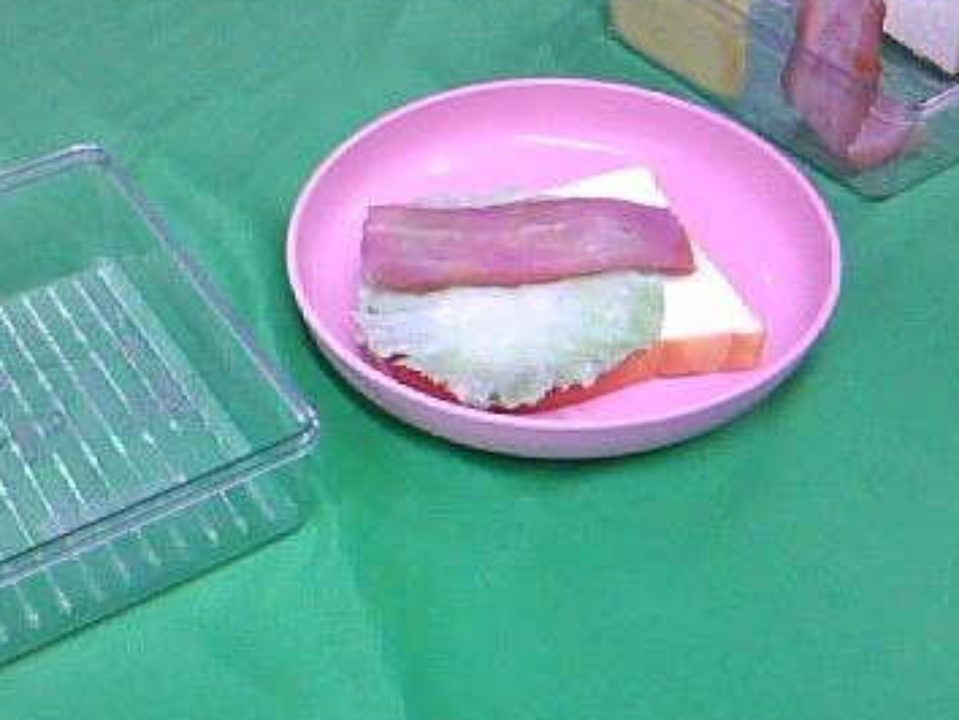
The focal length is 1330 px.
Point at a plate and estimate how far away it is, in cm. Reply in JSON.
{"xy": [521, 133], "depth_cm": 58.3}
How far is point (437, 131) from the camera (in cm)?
57.5
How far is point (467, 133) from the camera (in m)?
0.579
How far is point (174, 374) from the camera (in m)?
0.516
